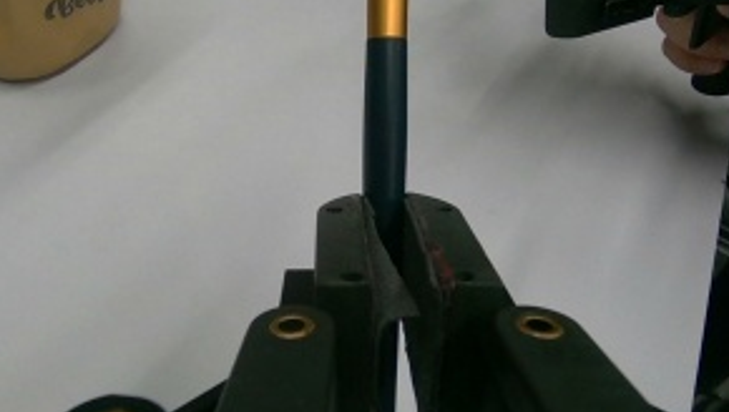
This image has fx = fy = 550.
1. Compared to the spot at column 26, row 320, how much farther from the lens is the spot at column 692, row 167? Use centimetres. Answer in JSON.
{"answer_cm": 13}
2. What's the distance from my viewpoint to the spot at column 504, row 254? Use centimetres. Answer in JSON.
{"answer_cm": 24}
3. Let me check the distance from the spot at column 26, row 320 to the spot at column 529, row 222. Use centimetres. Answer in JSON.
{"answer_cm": 21}
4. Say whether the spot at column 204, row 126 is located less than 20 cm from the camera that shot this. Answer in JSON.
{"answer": false}
